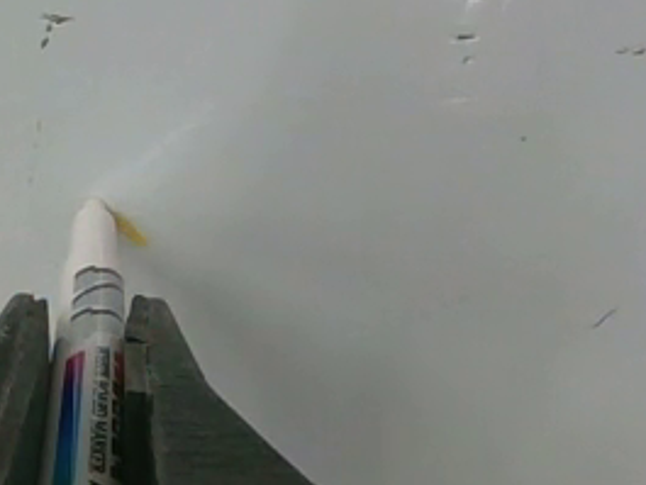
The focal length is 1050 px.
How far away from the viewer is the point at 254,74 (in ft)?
0.591

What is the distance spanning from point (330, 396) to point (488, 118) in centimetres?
6.0

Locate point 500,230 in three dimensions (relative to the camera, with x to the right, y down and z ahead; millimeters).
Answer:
(29, -2, 188)

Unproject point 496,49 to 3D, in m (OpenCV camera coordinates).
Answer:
(0.027, -0.032, 0.177)

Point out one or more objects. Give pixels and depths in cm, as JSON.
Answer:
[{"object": "white marker", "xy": [81, 449], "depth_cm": 10.4}]

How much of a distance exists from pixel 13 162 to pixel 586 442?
0.117 m

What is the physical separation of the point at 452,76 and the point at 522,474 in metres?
0.077

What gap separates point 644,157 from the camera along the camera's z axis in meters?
0.182

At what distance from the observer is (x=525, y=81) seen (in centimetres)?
17.9

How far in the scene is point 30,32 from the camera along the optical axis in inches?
7.05

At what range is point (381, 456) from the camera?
207 mm

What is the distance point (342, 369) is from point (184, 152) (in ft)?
0.166

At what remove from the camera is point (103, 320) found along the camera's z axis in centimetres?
13.3

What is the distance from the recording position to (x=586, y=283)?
19.1 centimetres

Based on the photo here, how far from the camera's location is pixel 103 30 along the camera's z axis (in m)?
0.178
